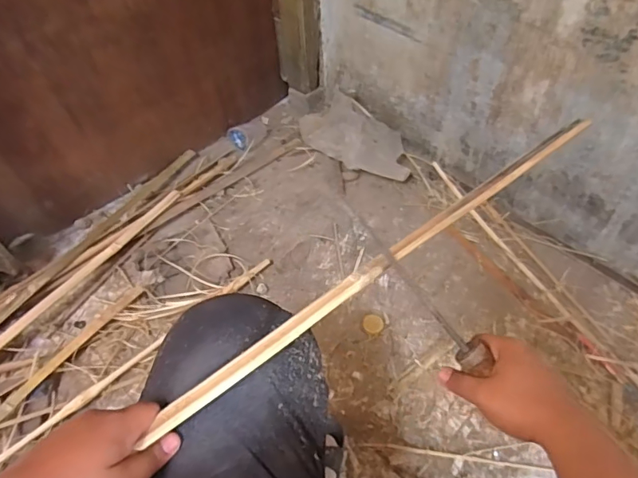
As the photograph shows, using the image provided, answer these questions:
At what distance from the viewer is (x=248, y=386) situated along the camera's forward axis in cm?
41.9

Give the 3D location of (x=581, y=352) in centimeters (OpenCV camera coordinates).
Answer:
(46.8, 20.2, 84.8)

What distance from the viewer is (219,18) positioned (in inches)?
43.75

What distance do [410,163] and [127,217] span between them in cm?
68.1

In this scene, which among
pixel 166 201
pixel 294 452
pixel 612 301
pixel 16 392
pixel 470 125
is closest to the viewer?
pixel 294 452

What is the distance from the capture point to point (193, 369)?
0.43m

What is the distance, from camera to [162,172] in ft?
3.82

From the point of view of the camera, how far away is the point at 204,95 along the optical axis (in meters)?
1.17

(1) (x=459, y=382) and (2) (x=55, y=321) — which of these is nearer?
(1) (x=459, y=382)

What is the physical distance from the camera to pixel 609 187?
2.828ft

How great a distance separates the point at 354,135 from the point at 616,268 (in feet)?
2.04

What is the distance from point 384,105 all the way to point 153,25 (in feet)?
1.81

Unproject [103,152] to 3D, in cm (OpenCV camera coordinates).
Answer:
(-47.6, -19.1, 105.1)

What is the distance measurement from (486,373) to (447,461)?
0.40 m

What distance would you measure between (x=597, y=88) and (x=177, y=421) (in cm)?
80.3

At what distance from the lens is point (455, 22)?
0.90m

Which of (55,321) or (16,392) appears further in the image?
(55,321)

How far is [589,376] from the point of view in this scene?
2.685ft

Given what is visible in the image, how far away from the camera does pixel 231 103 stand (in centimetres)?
123.1

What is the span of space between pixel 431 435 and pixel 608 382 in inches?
12.63

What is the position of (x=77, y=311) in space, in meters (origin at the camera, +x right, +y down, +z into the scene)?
(-0.484, 0.145, 0.956)

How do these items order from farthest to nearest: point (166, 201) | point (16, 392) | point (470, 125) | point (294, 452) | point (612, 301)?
point (166, 201) → point (470, 125) → point (612, 301) → point (16, 392) → point (294, 452)

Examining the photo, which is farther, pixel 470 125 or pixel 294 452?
pixel 470 125
